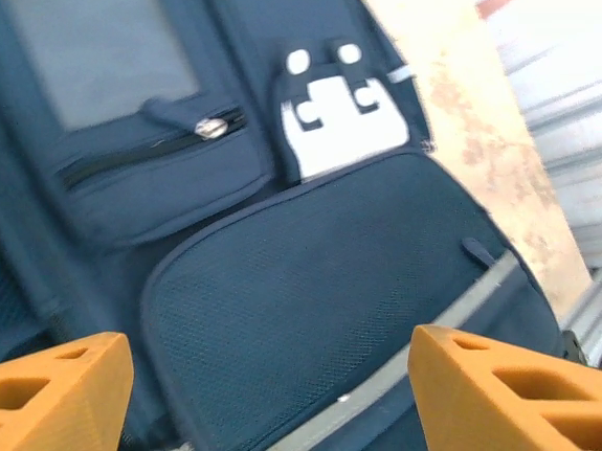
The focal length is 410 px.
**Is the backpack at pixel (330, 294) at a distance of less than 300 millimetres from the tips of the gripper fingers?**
Yep.

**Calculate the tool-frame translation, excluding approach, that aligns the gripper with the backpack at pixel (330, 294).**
33 millimetres to the right, 74 millimetres down.

